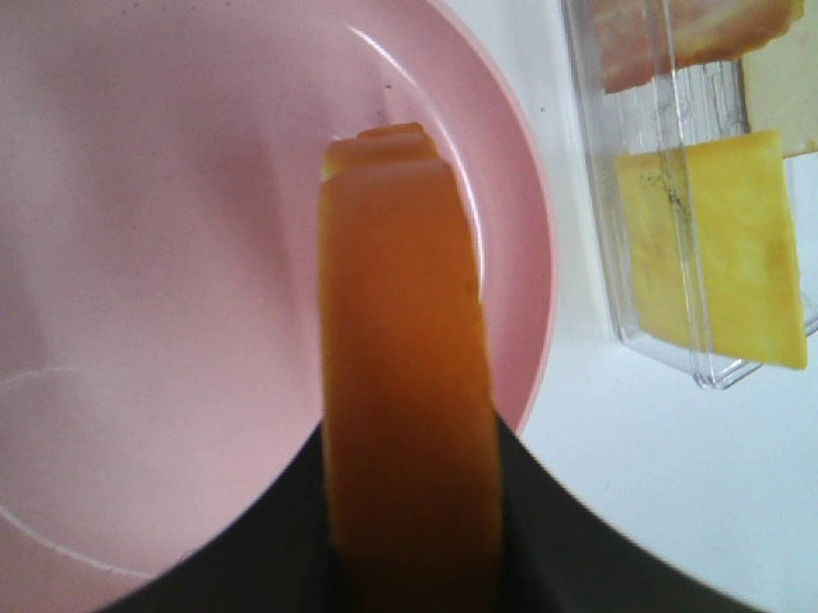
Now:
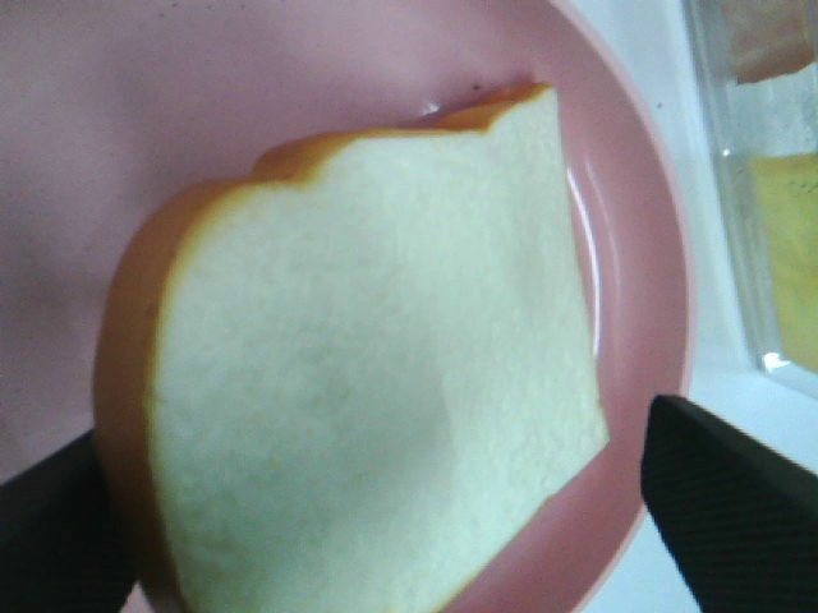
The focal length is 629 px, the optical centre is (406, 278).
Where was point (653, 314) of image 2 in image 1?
[525, 279]
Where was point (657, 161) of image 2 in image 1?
[527, 148]
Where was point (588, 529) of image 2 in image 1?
hidden
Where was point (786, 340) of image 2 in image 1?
[641, 313]
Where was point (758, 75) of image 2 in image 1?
[618, 87]
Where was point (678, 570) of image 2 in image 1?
moved
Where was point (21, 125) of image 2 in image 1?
out of view
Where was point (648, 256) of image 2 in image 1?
[521, 229]
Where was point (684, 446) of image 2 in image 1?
on the gripper
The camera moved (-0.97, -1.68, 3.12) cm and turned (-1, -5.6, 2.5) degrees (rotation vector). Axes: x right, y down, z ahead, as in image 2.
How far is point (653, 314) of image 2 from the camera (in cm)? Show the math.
In image 1: (525, 279)
Lens distortion: small
Corrected for the turn = (525, 279) rotated by (1, 5.6, -2.5) degrees = (590, 261)
Shift in x = 590 - 653 = -63 px
Pixels from centre = 590 - 406 = 184 px
Depth = (focal length × move right - pixels from centre × move ahead) / shift = (629 × (-0.97) - 184 × 3.12) / (-63) = (-610.13 - 574.08) / (-63) = -1184.21 / (-63) = 18.8 cm
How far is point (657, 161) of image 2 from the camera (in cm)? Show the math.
In image 1: (527, 148)
Lens distortion: small
Corrected for the turn = (527, 148) rotated by (1, 5.6, -2.5) degrees = (587, 127)
Shift in x = 587 - 657 = -70 px
Pixels from centre = 587 - 406 = 181 px
Depth = (focal length × move right - pixels from centre × move ahead) / shift = (629 × (-0.97) - 181 × 3.12) / (-70) = (-610.13 - 564.72) / (-70) = -1174.85 / (-70) = 16.8 cm
